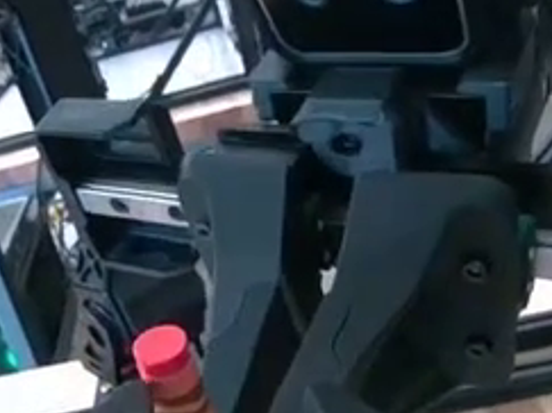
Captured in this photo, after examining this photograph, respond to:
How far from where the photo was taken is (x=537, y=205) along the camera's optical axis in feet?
0.529

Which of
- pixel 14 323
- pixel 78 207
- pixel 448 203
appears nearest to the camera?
pixel 448 203

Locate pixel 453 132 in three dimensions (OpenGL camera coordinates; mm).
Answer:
(37, 15, -167)

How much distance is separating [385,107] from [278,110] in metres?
0.031

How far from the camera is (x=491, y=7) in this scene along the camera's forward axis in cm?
15.6

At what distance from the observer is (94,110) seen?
0.659ft

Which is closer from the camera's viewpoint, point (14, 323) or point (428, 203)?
point (428, 203)

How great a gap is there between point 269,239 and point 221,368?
3.0 cm

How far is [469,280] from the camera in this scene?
0.149 metres

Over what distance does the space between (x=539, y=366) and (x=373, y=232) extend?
44.8 centimetres

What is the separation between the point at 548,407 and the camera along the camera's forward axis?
530mm

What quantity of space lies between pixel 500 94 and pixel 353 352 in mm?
63

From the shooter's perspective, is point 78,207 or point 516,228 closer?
point 516,228

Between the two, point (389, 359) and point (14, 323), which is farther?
point (14, 323)

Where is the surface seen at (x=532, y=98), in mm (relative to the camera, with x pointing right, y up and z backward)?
(57, 24, -182)

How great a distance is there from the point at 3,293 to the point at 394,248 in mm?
1620

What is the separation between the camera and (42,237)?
220.6 cm

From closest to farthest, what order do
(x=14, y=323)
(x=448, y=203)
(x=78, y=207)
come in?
(x=448, y=203) → (x=78, y=207) → (x=14, y=323)

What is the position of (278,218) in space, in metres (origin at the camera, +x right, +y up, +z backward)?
(0.000, -0.003, -0.158)

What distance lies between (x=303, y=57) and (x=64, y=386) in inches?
21.44

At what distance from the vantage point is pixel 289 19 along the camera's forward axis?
16.9 cm

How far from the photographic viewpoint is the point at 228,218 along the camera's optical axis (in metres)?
0.163

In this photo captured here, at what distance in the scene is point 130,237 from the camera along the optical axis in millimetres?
228
